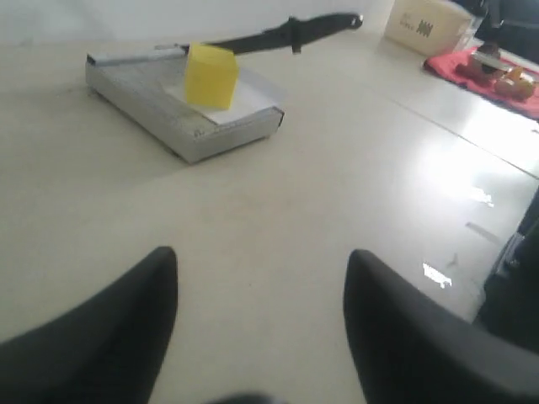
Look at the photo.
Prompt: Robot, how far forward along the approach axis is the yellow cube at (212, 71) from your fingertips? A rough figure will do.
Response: 17 in

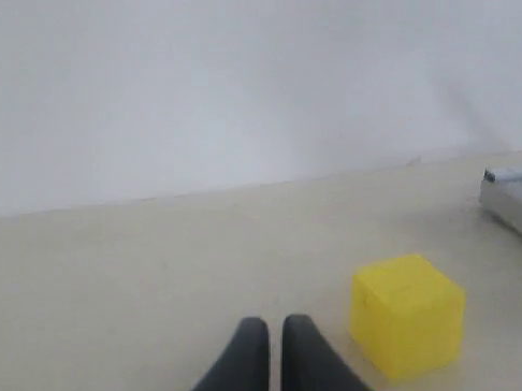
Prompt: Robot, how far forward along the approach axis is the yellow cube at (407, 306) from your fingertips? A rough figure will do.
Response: 9 in

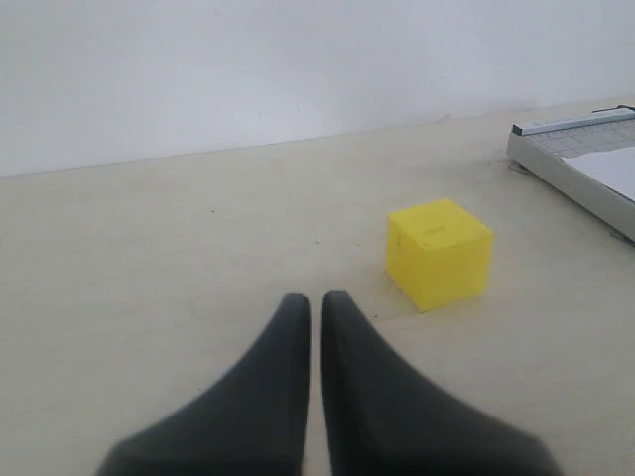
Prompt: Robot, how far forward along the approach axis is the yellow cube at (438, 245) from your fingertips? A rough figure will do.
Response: 9 in

